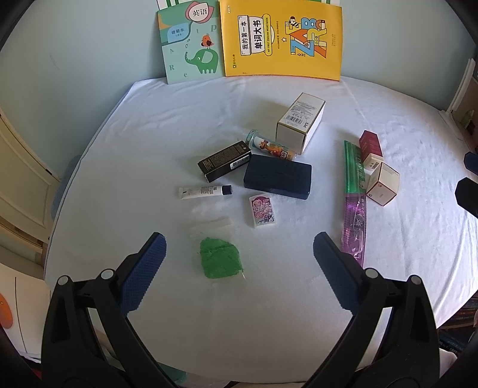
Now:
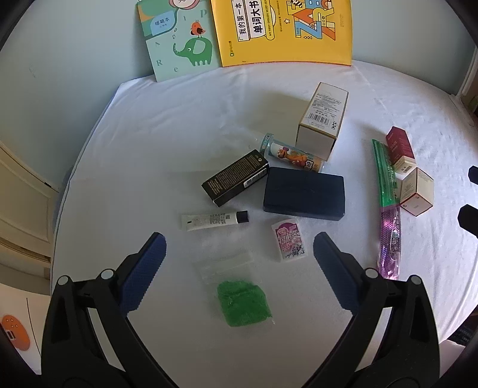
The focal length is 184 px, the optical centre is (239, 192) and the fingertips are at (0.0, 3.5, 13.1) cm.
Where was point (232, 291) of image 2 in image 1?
[212, 247]
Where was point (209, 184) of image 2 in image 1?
[204, 162]
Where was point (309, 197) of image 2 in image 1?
[280, 178]
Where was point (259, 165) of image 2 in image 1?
[243, 151]
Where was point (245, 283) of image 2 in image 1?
[223, 242]
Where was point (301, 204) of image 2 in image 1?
[275, 184]
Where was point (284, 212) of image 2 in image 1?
[260, 188]
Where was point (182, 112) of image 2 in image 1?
[188, 111]
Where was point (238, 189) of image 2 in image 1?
[225, 168]
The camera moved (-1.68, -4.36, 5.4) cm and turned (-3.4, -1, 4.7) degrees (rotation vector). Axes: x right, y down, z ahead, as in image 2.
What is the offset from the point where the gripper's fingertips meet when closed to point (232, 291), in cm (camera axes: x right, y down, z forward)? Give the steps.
Same point in image 1: (212, 247)
Lens distortion: too large to triangulate
Depth ~ 16.4 cm
Right of the camera ~ -0.8 cm
Down from the camera ~ 9.9 cm
Offset = (right, down, depth) - fingertips = (-0.8, 9.9, 16.4) - (0.0, 3.5, 13.1) = (-0.8, 6.4, 3.3) cm
Between the fingers? no
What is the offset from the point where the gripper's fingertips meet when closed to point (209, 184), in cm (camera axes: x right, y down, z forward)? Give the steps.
Same point in image 1: (204, 162)
Lens distortion: small
With the camera's turn undone = (204, 162) rotated by (3.4, 1, -4.7) degrees = (204, 154)
Parallax in y = 154 - 184 = -30 px
Pixels from centre = 154 - 192 = -38 px
Depth = (focal length * move down - pixels from centre * move ahead) / parallax = (184 * (-4.36) - (-38) * 5.4) / (-30) = (-802.24 - (-205.2)) / (-30) = -597.04 / (-30) = 19.9 cm
Right of the camera = (x - centre x) * depth / focal length = (209 - 239) * 19.9 / 184 = -3.2 cm
Down from the camera = (y - centre y) * depth / focal length = (184 - 192) * 19.9 / 184 = -0.9 cm
Offset = (right, down, depth) - fingertips = (-3.2, -0.9, 19.9) - (0.0, 3.5, 13.1) = (-3.2, -4.4, 6.8) cm
Between the fingers? no
